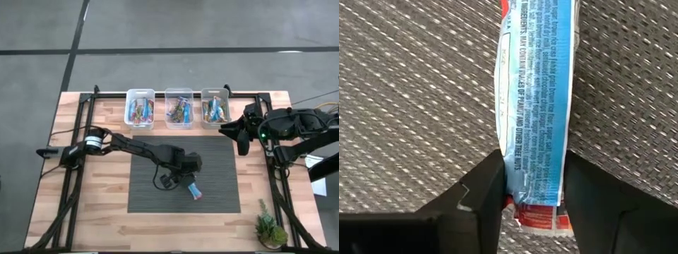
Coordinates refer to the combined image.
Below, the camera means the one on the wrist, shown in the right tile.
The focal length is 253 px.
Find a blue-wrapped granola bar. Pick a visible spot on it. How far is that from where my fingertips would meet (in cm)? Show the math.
Where the fingertips would meet: at (533, 160), depth ~ 11.0 cm
Blue-wrapped granola bar: at (535, 91), depth ~ 8.7 cm
Forward = object depth - fingertip depth = 8.7 - 11.0 = -2.3 cm
Right of the fingertips ~ -0.1 cm
Down from the fingertips ~ -2.8 cm
Total distance = sqrt(forward**2 + right**2 + down**2) = sqrt((-2.3)**2 + (-0.1)**2 + (-2.8)**2) = 3.6 cm
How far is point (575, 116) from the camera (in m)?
0.114
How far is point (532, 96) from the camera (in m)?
0.087
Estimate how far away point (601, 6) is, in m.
0.106
